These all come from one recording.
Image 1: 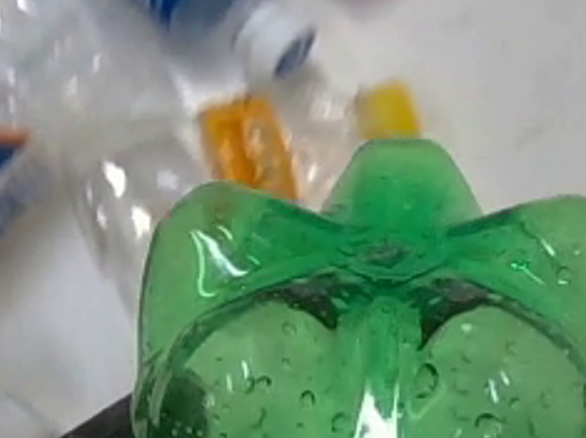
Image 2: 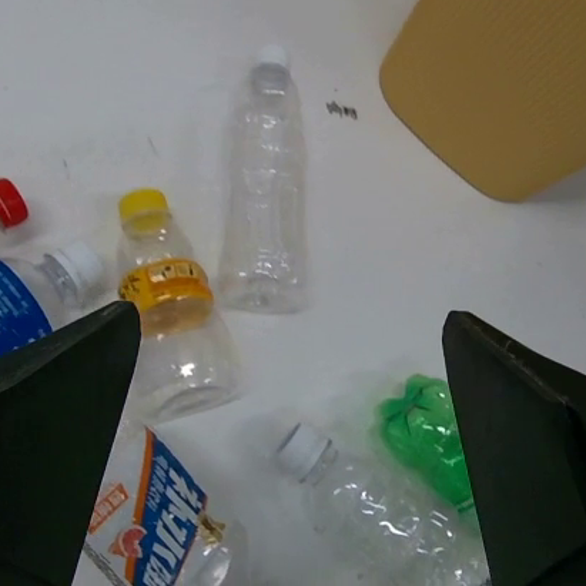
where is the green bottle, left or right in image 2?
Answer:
right
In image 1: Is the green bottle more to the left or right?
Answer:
right
